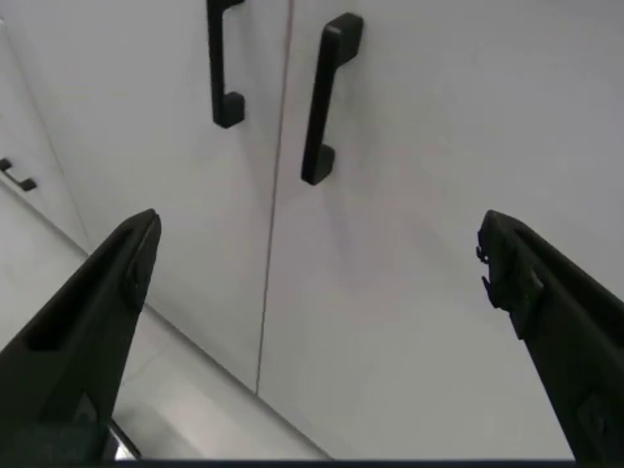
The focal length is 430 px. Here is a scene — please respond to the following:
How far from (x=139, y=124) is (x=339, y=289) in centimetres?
24.8

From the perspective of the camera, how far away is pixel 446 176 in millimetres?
214

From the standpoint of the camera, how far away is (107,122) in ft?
1.459

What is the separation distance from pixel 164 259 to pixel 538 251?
542 millimetres

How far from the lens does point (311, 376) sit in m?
0.469

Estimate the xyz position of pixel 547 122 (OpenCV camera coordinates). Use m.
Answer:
(0.092, -0.044, 0.170)

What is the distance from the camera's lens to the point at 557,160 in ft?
0.579

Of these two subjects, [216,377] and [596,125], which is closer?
[596,125]

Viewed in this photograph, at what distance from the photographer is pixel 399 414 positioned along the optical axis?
15.07 inches

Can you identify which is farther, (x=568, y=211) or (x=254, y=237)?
(x=254, y=237)

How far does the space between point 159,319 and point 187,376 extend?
130 millimetres

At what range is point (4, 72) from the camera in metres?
0.552

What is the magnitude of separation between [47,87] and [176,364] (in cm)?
49.1

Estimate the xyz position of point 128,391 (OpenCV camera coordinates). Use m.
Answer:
(-0.321, 0.275, 0.721)

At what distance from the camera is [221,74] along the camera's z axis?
0.847 ft

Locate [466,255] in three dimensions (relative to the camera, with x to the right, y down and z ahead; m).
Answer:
(0.083, 0.012, 0.235)

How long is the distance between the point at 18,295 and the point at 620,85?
974mm

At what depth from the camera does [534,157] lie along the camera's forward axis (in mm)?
181

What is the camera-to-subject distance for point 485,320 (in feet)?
0.828

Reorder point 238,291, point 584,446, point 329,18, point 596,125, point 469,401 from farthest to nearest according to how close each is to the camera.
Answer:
point 238,291 > point 469,401 > point 329,18 > point 596,125 > point 584,446

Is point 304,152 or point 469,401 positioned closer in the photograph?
point 304,152

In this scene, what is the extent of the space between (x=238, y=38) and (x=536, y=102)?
0.559ft

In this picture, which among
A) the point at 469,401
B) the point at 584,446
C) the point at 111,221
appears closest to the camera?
the point at 584,446
